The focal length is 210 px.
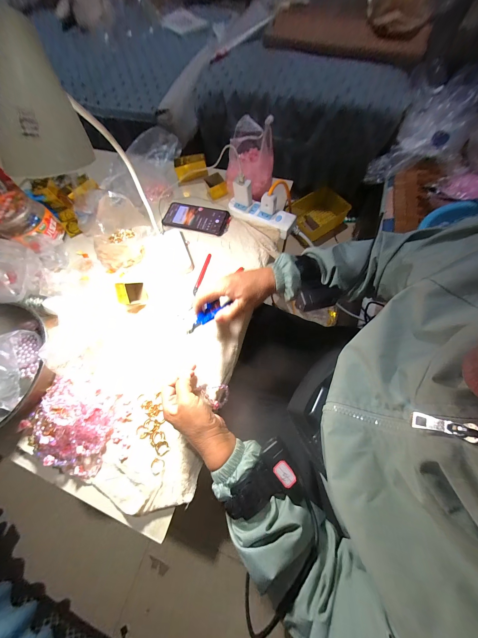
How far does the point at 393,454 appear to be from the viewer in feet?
0.607

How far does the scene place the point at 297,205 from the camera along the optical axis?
1.153 meters

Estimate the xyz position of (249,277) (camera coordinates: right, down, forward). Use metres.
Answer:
(0.018, -0.070, 0.357)

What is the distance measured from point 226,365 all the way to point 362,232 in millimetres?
994

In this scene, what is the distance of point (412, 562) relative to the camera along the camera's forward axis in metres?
0.138

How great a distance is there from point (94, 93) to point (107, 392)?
1.233m

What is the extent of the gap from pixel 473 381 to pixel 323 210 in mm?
1328

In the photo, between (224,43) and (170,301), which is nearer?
(170,301)

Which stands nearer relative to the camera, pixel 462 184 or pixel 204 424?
pixel 204 424

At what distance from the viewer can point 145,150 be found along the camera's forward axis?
606 millimetres

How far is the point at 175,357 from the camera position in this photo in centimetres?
42.8

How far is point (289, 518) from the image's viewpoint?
236 mm

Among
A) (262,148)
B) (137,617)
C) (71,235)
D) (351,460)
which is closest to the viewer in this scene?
(351,460)

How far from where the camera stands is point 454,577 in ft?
0.417

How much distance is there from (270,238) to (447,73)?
1063 millimetres

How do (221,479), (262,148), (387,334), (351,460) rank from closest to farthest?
1. (351,460)
2. (387,334)
3. (221,479)
4. (262,148)

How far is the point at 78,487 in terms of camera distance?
0.355 metres

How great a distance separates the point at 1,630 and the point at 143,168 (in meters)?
1.194

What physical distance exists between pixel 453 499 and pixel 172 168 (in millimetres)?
756

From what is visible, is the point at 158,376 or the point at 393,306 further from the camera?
the point at 158,376

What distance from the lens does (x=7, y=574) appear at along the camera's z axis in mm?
704

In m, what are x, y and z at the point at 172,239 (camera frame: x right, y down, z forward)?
(-0.158, -0.187, 0.501)

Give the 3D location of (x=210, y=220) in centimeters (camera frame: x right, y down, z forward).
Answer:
(-7.1, -24.4, 52.4)
